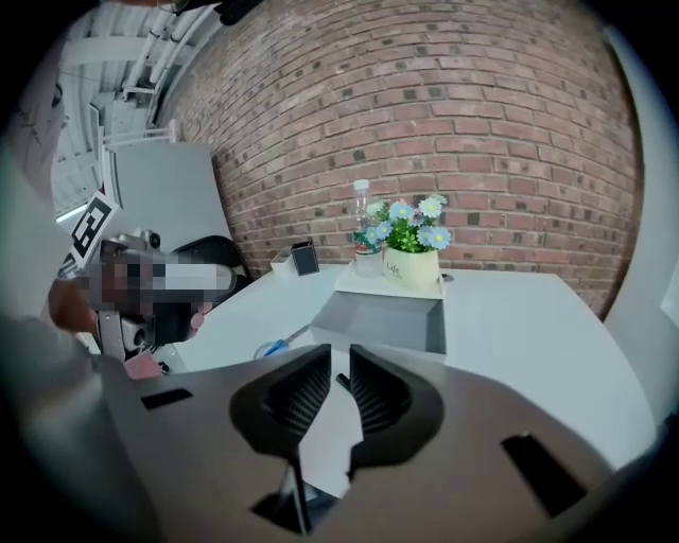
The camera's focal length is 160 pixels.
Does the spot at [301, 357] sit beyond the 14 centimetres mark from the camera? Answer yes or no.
No
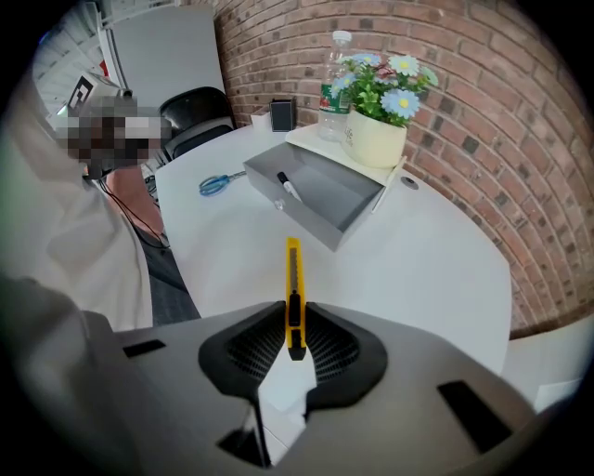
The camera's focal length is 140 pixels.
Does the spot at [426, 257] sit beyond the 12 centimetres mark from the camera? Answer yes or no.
Yes
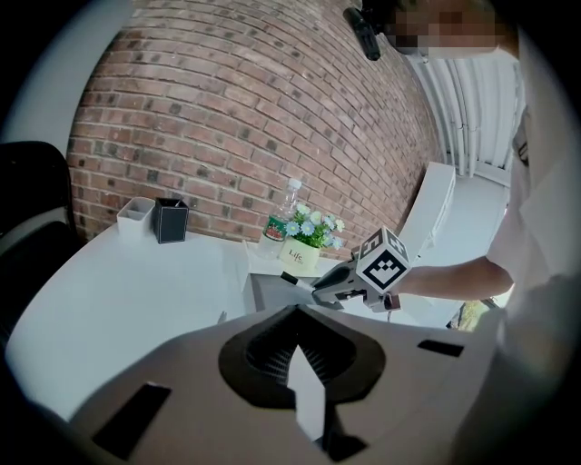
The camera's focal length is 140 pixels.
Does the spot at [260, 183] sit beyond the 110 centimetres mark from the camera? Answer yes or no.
No
